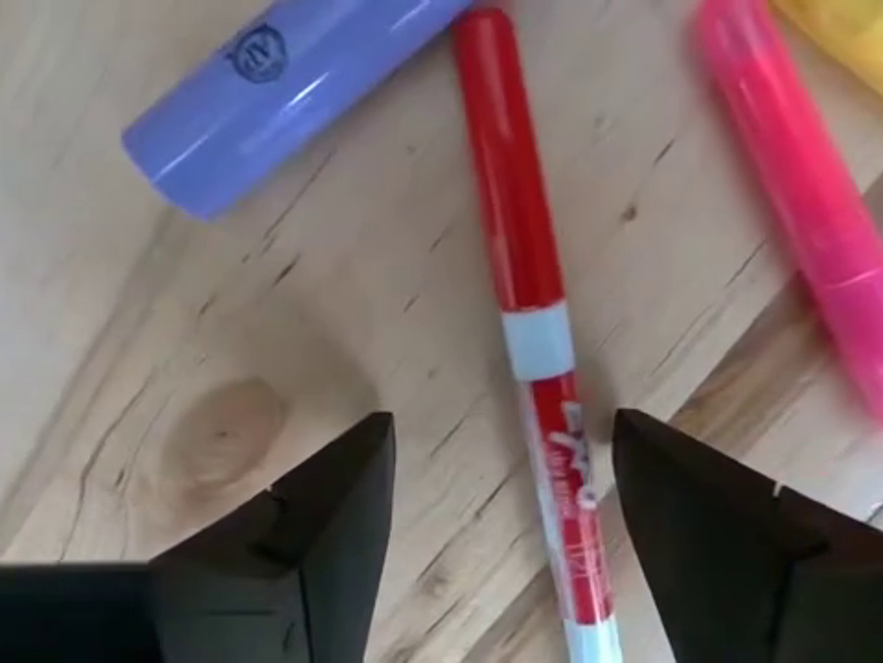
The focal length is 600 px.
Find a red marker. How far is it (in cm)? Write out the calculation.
Location: (527, 315)
Endpoints: (506, 343), (569, 330)
Span in the image = sqrt((569 - 506)**2 + (343 - 330)**2) = 64 px
Actual span ~ 1.0 cm
Distance from the camera = focal length * actual span / span in the image = 600 * 1.0 / 64 = 9.4 cm
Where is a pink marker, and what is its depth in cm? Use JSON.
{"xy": [828, 240], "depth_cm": 9.1}
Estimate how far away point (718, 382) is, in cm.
10.2
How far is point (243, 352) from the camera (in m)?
0.10
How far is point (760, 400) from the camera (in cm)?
10.2
